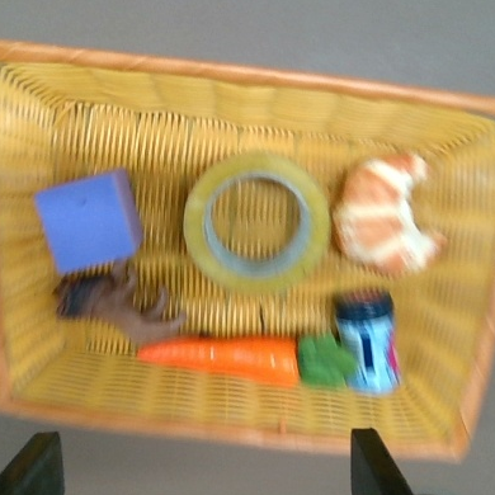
### Are the fingers to the left of the orange wicker tray at pixel (61, 113)?
a: No
b: Yes
a

### Is the tape located at a straight-line distance of at most 10 cm from the gripper's fingertips?
a: Yes
b: No
b

### From what you can see on screen, is the orange wicker tray at pixel (61, 113) up or down from the tape?
a: up
b: down
a

